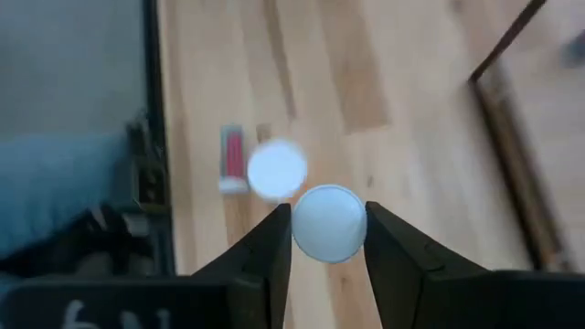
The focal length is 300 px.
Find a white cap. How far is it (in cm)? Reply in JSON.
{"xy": [330, 224], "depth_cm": 9.6}
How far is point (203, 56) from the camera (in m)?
0.322
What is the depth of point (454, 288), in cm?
5.2
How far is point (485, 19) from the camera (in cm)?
28.5
